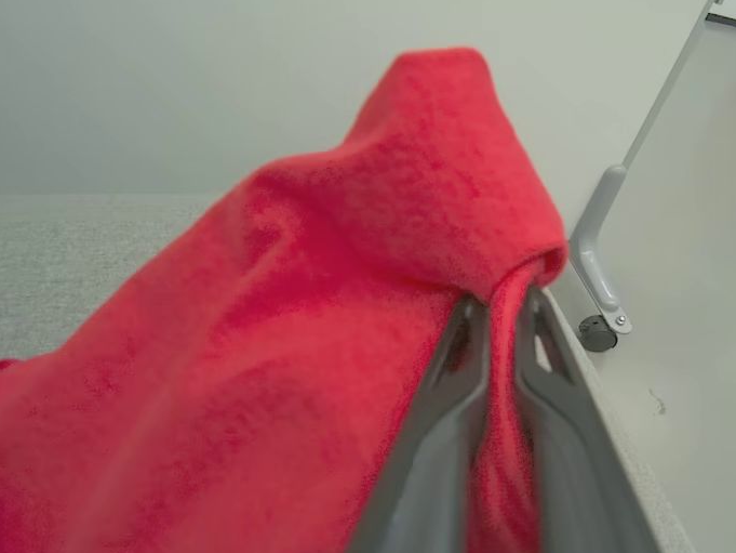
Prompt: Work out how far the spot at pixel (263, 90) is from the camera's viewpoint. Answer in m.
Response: The spot at pixel (263, 90) sits 0.620 meters from the camera.

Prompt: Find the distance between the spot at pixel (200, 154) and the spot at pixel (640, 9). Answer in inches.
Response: The distance separating the spot at pixel (200, 154) and the spot at pixel (640, 9) is roughly 22.2 inches.

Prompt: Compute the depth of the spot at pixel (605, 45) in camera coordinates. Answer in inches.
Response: Looking through the camera, the spot at pixel (605, 45) is about 25.1 inches away.

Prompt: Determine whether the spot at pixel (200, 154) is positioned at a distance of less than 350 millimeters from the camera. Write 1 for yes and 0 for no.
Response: 0

